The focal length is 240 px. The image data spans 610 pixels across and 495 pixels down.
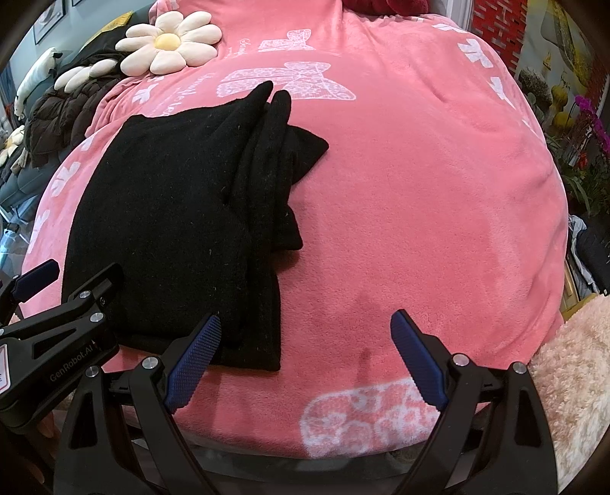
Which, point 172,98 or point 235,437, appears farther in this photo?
point 172,98

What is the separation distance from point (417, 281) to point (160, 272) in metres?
0.175

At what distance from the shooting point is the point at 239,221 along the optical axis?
125mm

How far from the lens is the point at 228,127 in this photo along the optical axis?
159 mm

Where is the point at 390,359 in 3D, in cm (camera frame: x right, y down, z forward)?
(5.4, 7.0, 12.9)

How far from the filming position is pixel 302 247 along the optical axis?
15.5 centimetres

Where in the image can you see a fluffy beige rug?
(572, 381)

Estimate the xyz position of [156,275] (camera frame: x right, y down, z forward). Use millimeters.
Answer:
(-92, 17, 125)

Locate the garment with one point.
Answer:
(170,213)

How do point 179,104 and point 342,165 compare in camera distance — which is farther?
point 179,104

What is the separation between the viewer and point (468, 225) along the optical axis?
0.188 m

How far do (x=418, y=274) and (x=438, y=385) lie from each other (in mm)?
113

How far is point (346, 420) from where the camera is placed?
0.111 metres

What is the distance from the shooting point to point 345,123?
9.59 inches

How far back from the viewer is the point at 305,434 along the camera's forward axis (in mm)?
107

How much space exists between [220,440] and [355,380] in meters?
0.095

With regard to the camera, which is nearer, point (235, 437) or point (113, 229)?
point (235, 437)

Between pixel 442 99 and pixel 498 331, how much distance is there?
19.46 inches

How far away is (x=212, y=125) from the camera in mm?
173
